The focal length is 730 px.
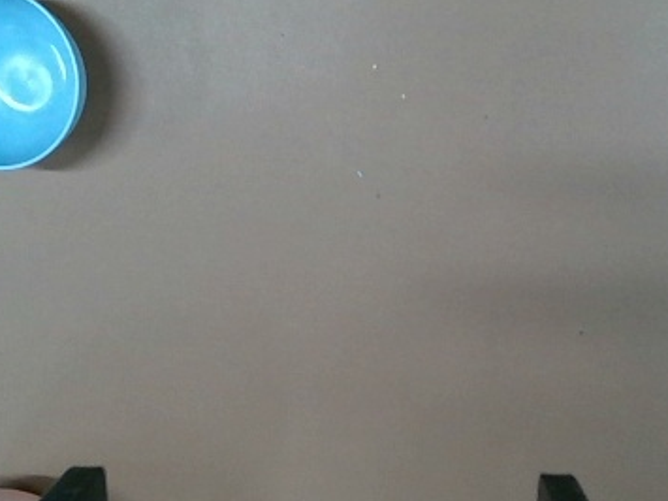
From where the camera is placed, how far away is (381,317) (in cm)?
61.5

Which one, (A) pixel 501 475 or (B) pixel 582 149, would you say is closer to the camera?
(B) pixel 582 149

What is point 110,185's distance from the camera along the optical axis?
2.013ft

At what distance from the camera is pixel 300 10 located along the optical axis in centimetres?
56.9

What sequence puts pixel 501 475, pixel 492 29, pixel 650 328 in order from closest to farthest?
1. pixel 492 29
2. pixel 650 328
3. pixel 501 475

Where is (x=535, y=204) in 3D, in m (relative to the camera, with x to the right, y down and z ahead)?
(0.163, -0.037, 0.582)

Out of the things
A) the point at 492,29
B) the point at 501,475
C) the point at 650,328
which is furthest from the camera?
the point at 501,475

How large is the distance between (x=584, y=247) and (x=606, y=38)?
165 millimetres

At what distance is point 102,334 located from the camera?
0.64 metres

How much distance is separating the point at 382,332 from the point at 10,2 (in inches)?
15.15

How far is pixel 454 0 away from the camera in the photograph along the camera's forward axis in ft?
1.82

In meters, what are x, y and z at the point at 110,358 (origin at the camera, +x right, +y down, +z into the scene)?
(-0.194, 0.094, 0.646)

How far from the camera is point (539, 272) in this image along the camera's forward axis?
1.946ft

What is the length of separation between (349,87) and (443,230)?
0.14 meters

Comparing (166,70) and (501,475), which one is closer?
(166,70)

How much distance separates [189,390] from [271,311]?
10.5 cm

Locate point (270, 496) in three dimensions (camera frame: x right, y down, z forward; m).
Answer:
(-0.057, 0.220, 0.660)

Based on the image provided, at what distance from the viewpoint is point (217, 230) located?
0.61 m

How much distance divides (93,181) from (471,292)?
32.7 cm

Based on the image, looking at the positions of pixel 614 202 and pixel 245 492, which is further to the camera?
pixel 245 492

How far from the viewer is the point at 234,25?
1.891ft

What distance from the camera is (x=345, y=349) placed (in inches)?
24.54

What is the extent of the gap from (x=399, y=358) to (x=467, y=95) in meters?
0.23
